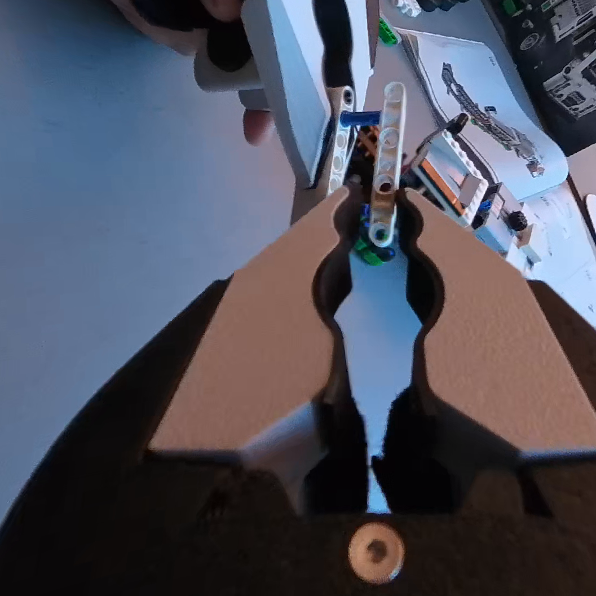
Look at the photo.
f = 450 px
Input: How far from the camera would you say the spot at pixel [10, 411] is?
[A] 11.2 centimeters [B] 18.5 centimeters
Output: [B]
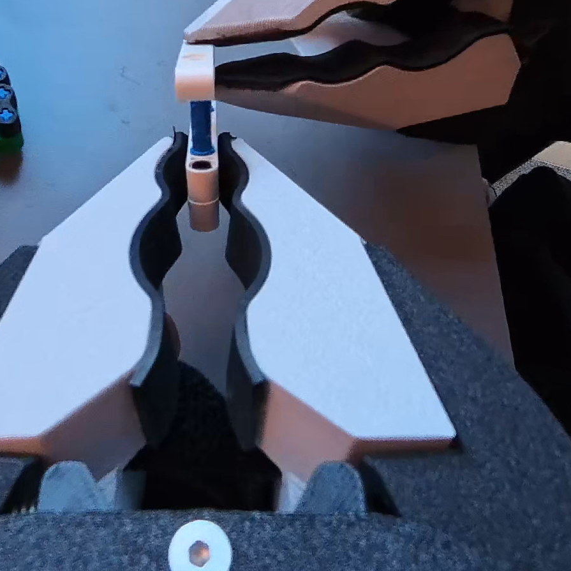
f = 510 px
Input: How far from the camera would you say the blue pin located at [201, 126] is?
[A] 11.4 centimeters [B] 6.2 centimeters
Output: [A]
